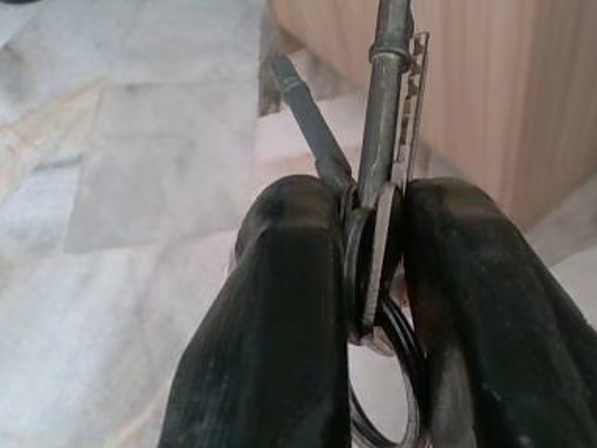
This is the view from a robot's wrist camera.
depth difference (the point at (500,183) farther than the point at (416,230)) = 0.689m
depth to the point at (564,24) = 0.566m
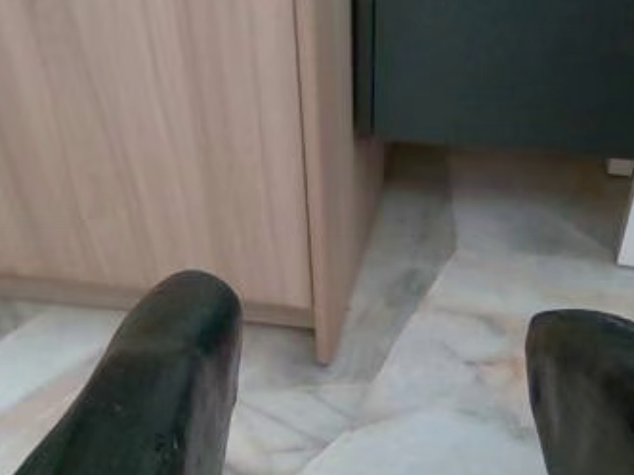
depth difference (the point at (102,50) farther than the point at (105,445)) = 0.655m
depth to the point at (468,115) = 0.858m
